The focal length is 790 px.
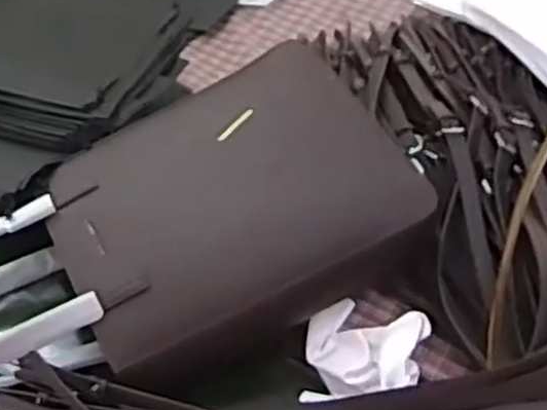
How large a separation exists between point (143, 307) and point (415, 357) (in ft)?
0.928

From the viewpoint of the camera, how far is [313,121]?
86.3 centimetres

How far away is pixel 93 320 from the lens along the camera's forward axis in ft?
2.513

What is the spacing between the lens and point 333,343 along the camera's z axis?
2.790ft

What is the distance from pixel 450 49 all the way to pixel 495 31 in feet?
0.241

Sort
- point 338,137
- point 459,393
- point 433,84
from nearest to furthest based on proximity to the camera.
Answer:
point 459,393, point 338,137, point 433,84

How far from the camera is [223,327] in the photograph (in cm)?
77.1

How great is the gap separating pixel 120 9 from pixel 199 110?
360 mm

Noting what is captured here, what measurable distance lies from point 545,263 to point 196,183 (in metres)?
0.352

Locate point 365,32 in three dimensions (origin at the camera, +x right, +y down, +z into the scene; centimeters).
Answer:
(13.0, -25.0, 119.1)

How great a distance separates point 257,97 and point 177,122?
96mm

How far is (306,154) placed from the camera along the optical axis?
0.836m

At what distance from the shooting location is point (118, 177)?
0.857m

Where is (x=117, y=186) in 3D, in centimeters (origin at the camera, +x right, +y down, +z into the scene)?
(-17.0, -2.0, 84.9)

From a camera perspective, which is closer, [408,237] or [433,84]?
[408,237]

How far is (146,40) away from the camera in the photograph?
1134 millimetres

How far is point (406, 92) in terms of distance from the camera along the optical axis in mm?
1025

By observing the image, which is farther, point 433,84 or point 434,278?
point 433,84

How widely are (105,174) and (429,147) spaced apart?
1.232 feet

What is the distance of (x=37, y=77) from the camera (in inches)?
41.22

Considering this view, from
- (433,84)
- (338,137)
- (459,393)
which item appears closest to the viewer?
(459,393)

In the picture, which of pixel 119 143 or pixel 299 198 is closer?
pixel 299 198

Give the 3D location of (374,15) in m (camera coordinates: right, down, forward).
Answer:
(0.149, -0.285, 1.246)
